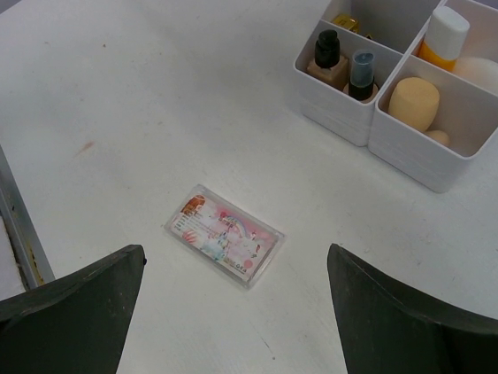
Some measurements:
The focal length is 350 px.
- If the box near [338, 122] were picked up and set down at the yellow-orange tube, which way would it have moved across the image: left or right?
= right
- Horizontally, is the tan sponge to the left or right of the gripper in the frame?
= right
- The box near [338, 122] is the goal: which vertical direction on screen gets the yellow-orange tube there?
= down
- Should the tan sponge go down or up in the frame in order to reach the yellow-orange tube?
= up
- Does a forward move of 10 centimetres leave the gripper's fingertips short of the yellow-orange tube? Yes or no?
= Yes
